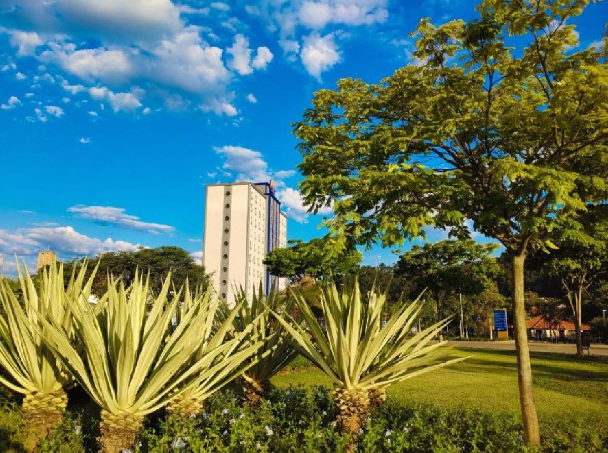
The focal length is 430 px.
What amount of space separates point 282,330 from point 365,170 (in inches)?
109

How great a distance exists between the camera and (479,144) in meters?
6.80

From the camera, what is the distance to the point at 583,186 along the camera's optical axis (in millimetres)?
5746

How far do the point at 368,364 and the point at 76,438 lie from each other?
11.0 feet

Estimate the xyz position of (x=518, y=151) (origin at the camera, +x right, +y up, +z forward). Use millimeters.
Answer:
(3366, 1171, 6754)

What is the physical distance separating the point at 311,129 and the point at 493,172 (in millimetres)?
3138

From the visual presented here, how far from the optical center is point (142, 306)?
16.5ft

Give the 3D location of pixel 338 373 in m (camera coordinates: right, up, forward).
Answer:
(0.41, -1.73, 5.05)

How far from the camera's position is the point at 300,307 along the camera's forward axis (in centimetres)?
552

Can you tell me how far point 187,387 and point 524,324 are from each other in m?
4.39

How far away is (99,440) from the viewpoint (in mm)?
4332

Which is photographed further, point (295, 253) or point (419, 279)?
point (419, 279)

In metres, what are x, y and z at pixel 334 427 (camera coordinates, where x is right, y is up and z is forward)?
(0.33, -2.21, 4.73)

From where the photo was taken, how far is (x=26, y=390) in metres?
4.89

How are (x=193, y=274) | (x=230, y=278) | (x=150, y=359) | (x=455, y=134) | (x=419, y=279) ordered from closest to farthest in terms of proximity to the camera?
1. (x=150, y=359)
2. (x=455, y=134)
3. (x=419, y=279)
4. (x=193, y=274)
5. (x=230, y=278)

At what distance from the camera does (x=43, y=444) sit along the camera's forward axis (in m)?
4.49

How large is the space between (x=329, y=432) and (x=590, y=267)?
2099cm

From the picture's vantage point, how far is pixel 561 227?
5.60 metres

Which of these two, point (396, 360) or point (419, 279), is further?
point (419, 279)

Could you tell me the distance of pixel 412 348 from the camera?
6172 mm

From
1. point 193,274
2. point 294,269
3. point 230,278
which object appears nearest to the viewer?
point 294,269

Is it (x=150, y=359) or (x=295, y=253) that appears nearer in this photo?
(x=150, y=359)

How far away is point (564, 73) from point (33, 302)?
7.61 m
